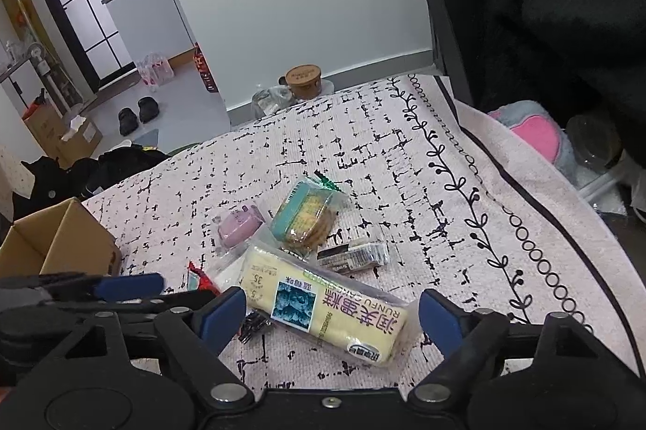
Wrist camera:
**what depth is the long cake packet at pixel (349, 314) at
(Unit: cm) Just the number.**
20.3

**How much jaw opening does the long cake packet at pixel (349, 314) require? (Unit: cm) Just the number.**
4.4

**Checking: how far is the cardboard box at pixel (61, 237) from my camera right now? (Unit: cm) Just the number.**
26.7

